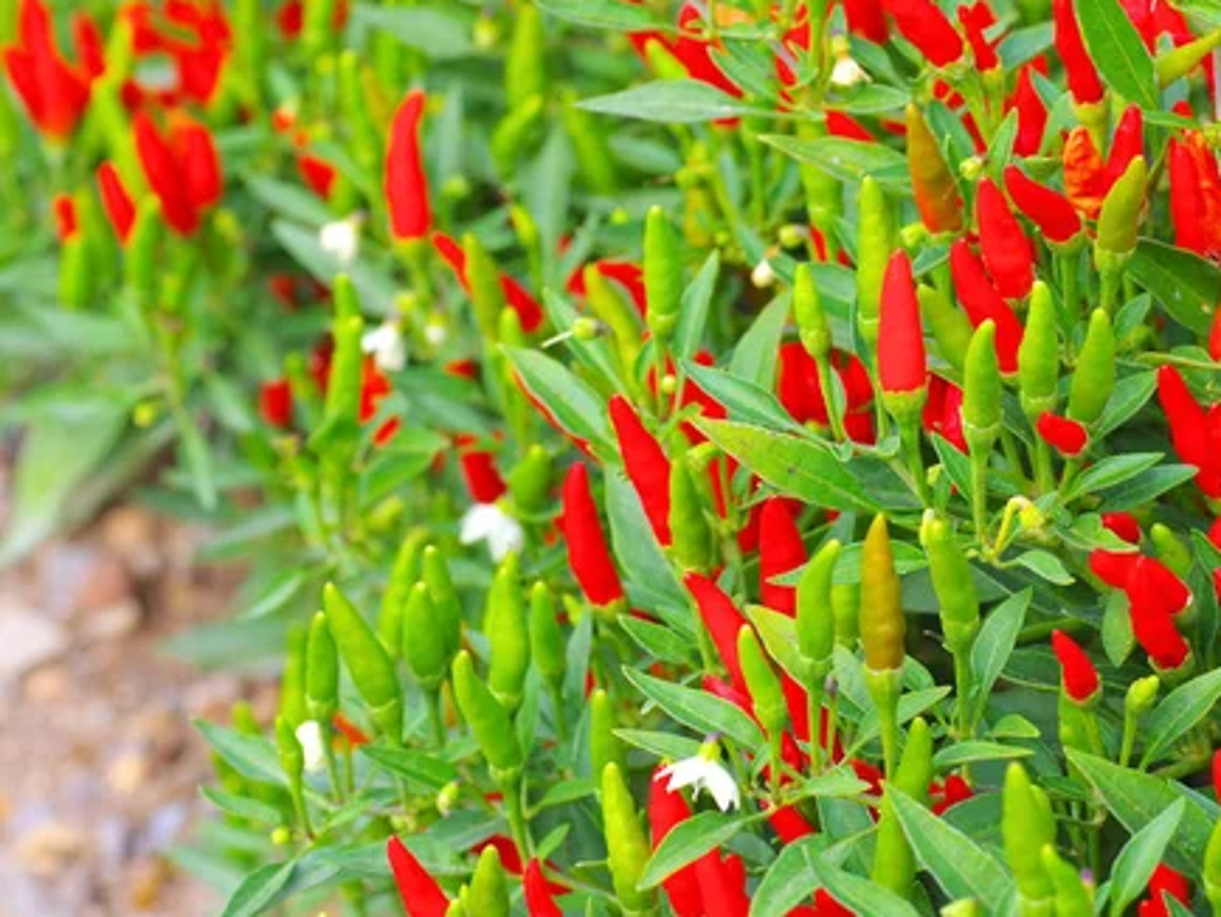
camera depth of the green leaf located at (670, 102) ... 768 millimeters
